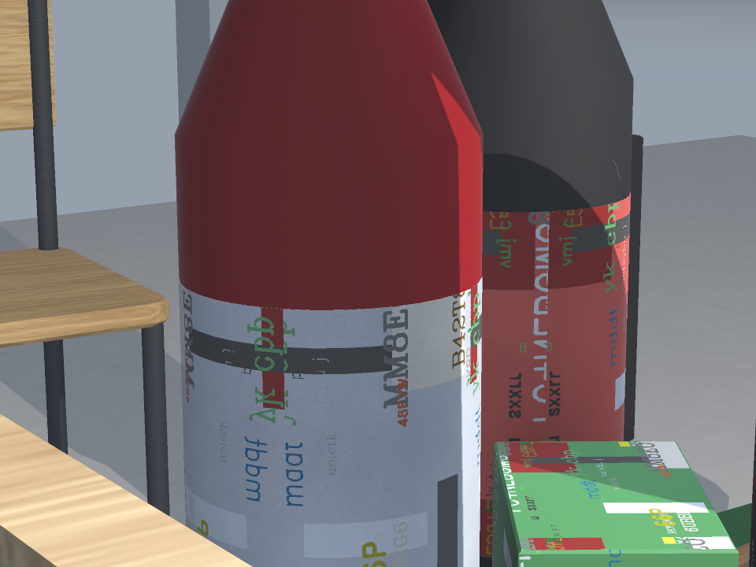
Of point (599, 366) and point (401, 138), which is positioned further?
point (599, 366)

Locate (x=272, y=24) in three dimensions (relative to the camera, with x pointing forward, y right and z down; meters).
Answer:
(0.394, -0.024, -0.060)

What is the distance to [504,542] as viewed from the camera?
480 millimetres

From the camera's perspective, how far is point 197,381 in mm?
416

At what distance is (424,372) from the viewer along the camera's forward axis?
40.5 centimetres

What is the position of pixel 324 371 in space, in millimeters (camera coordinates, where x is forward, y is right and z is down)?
(397, -13, 20)

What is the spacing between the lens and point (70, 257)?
2.404 m

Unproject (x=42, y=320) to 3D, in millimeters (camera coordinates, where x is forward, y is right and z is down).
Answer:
(2062, -404, 44)

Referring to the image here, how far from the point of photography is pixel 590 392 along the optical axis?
531 millimetres

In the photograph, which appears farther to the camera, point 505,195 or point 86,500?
point 505,195

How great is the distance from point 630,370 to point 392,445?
2.662 m

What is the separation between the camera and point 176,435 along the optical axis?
310.3 centimetres

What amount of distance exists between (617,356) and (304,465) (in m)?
0.167

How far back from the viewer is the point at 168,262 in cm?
456.2

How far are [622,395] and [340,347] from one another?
0.585 feet

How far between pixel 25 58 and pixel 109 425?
3.152ft

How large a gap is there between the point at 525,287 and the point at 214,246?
0.141 meters

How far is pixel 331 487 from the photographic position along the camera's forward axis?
403mm

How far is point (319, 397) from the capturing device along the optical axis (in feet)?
1.307

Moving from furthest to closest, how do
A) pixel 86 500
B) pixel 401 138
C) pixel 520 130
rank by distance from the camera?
pixel 520 130, pixel 401 138, pixel 86 500

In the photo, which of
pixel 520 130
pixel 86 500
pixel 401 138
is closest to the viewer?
pixel 86 500

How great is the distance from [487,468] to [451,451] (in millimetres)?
115
